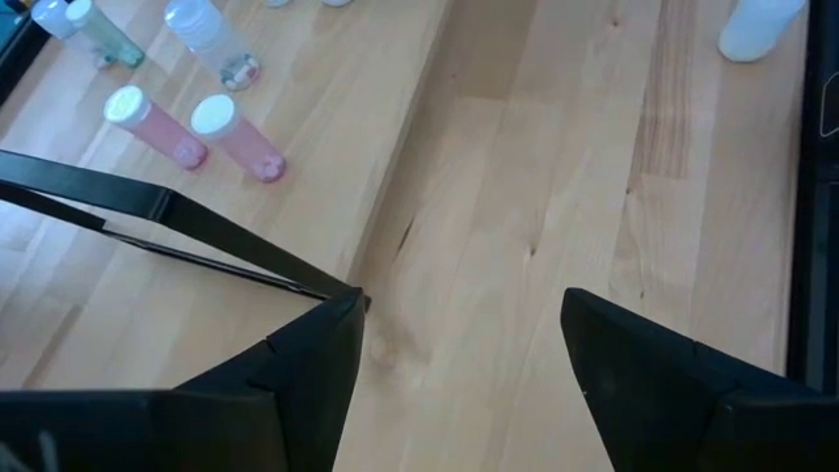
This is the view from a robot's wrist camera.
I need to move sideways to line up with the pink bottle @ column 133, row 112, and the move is 18.4cm to the left.
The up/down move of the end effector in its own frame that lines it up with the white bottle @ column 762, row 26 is 9.2cm up.
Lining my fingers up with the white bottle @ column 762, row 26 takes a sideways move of 20.6cm to the right.
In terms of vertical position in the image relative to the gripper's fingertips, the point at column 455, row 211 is further up.
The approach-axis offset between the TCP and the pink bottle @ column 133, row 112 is 16.3cm.
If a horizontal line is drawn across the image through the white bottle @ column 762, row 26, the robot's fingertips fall below it.
